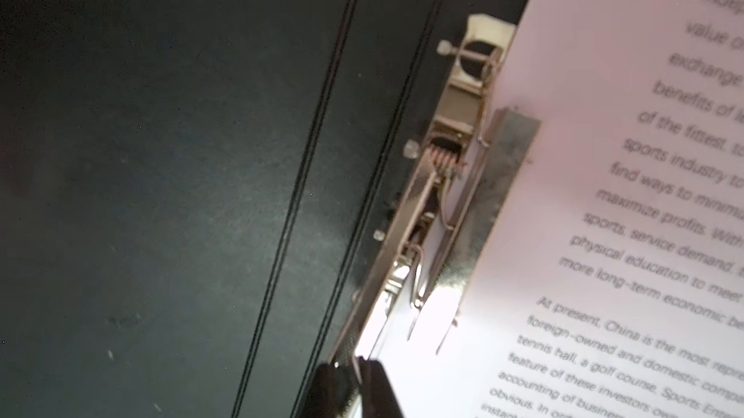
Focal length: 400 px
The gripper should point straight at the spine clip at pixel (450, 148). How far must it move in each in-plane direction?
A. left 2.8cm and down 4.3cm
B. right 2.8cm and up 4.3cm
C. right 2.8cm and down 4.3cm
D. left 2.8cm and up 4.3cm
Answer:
B.
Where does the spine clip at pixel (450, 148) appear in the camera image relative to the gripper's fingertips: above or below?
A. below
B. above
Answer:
B.
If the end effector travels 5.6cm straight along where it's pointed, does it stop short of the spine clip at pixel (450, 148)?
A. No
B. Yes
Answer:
A.
